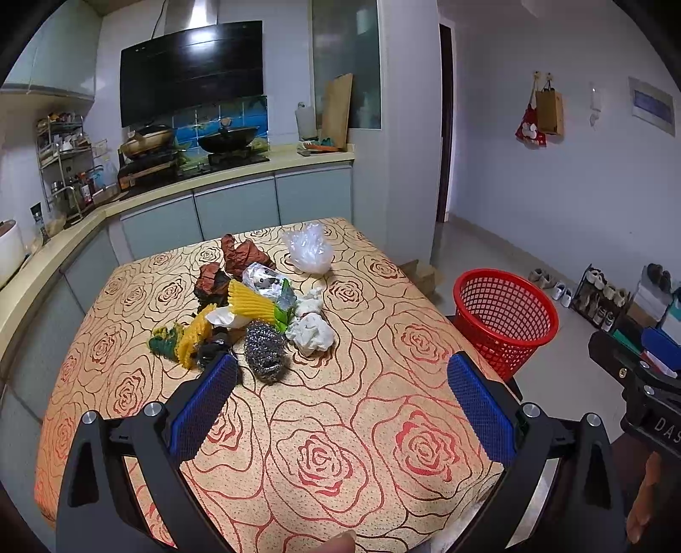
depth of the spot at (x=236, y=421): 22.9 centimetres
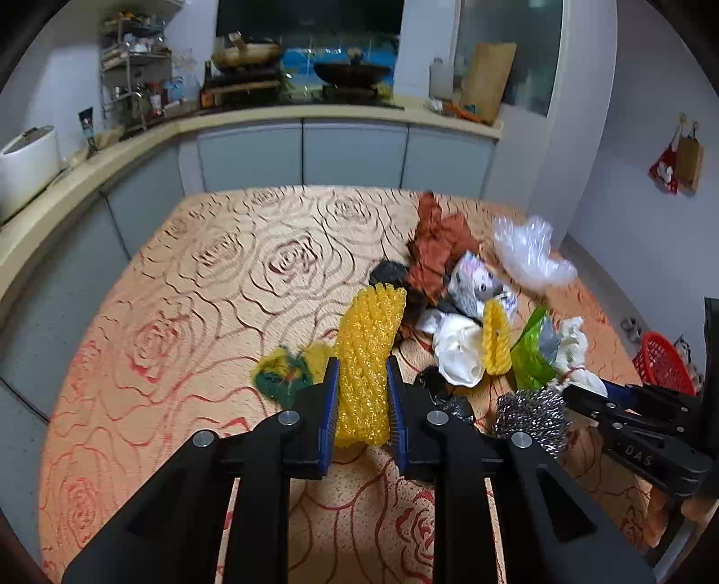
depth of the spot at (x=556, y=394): 13.9 centimetres
